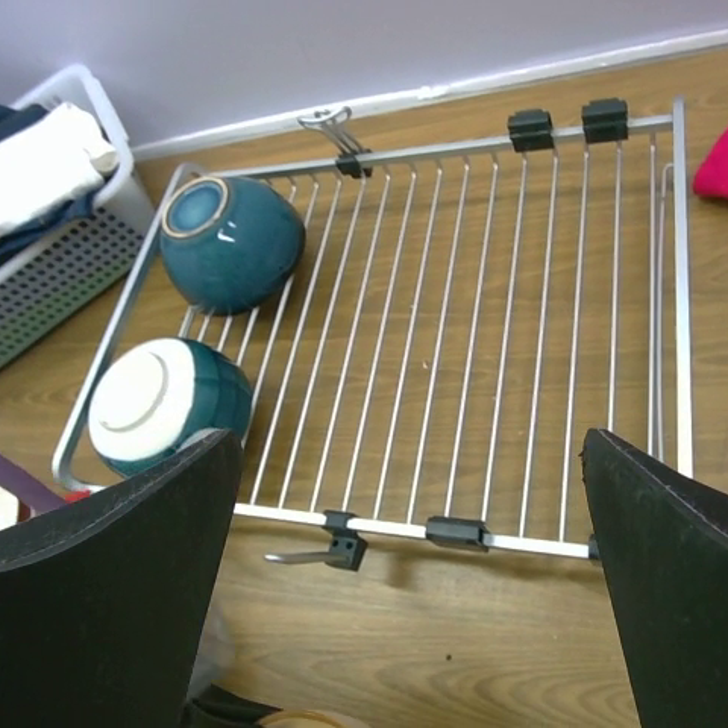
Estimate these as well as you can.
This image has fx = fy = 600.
Q1. Let me know whether the dark teal bowl at <232, 235> exceeds 7 centimetres in width.
A1. yes

Q2. Could you estimate how far the dark teal bowl at <232, 235> is from the camera?
A2. Its depth is about 45.3 centimetres.

